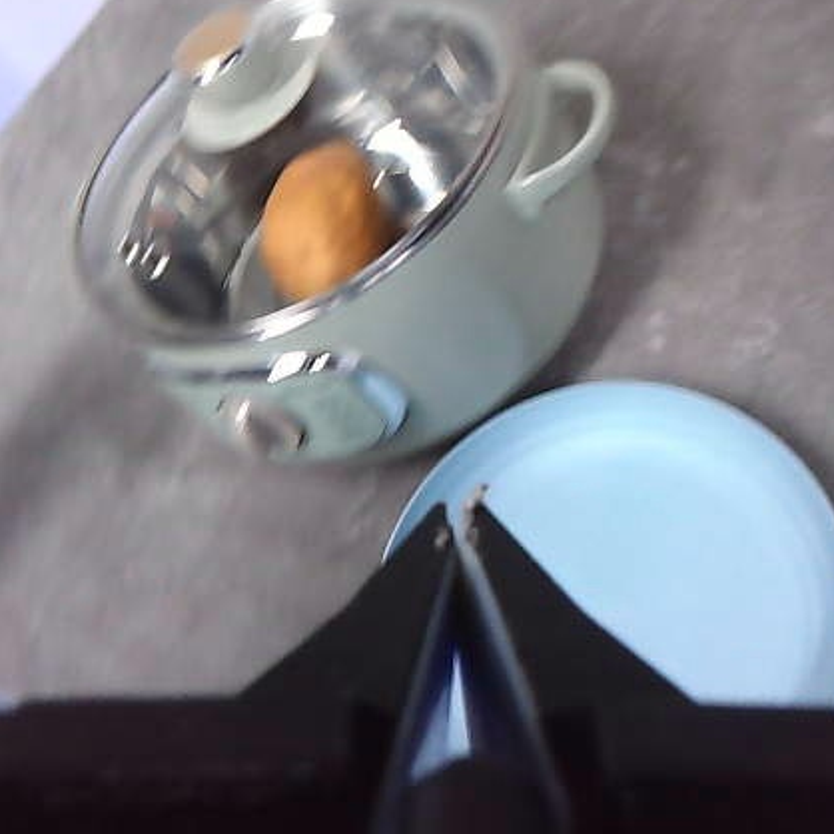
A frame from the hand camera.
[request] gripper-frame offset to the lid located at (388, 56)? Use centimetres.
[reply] Left by 3.7cm; up by 4.6cm; forward by 39.0cm
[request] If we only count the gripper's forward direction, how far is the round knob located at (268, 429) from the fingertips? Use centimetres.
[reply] Around 24.6cm
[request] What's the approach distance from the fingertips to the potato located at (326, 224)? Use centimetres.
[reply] Around 31.5cm
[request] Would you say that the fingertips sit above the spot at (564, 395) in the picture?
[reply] No
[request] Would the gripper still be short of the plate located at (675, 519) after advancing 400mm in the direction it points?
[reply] No
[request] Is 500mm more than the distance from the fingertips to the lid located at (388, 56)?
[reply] Yes
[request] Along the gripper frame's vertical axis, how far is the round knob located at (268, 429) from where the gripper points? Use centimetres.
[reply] Down by 10.5cm
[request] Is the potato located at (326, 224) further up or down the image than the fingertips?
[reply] Up
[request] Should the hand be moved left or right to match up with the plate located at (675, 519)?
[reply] Right
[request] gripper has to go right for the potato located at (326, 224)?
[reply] No
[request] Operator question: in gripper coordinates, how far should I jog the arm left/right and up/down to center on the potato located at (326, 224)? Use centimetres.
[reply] Left by 6.4cm; down by 2.8cm
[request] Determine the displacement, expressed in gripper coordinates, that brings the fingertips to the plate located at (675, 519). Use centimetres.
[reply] Right by 9.4cm; down by 13.5cm; forward by 21.9cm
